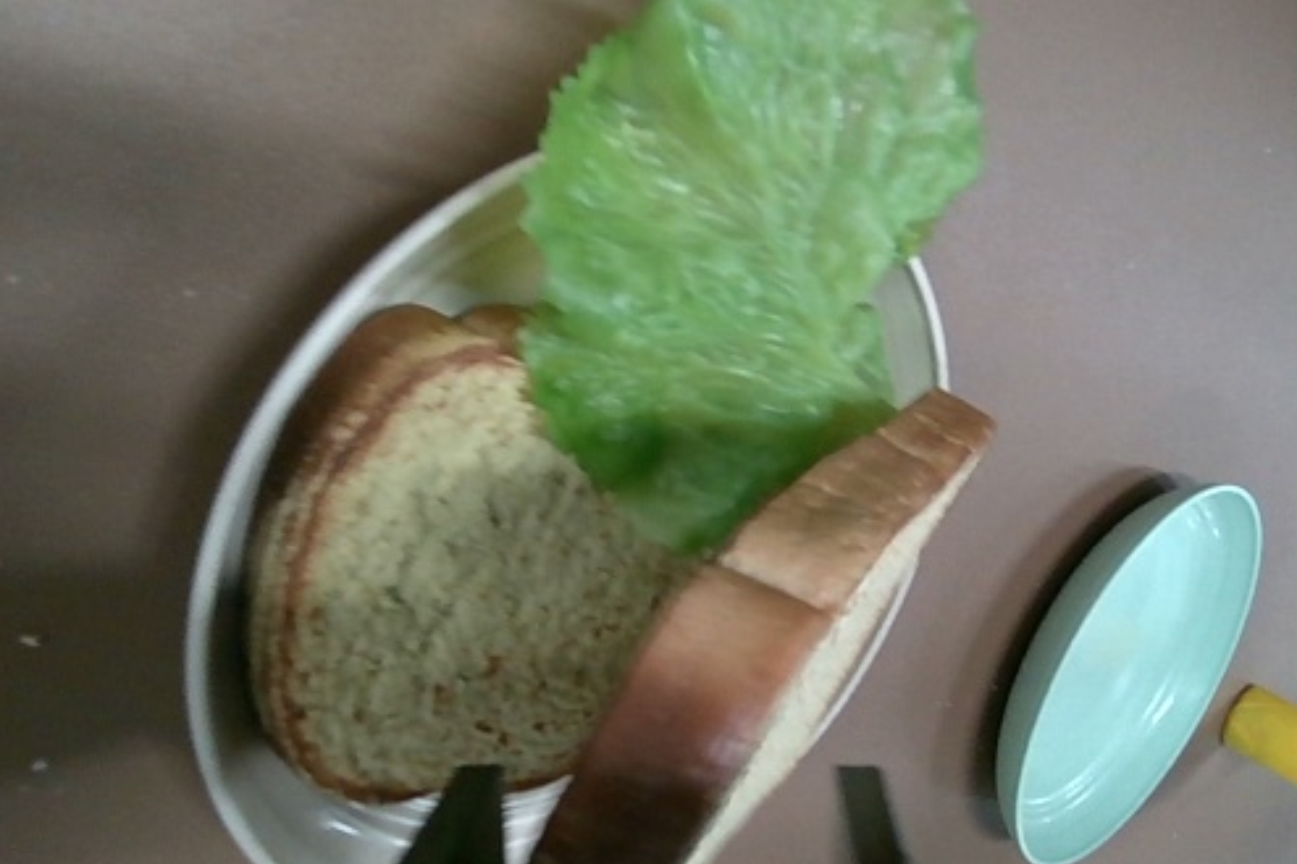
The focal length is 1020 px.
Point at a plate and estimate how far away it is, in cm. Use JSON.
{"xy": [1135, 642], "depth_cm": 50.9}
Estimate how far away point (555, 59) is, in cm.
20.3
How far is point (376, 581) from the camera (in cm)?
18.8
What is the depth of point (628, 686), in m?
0.128
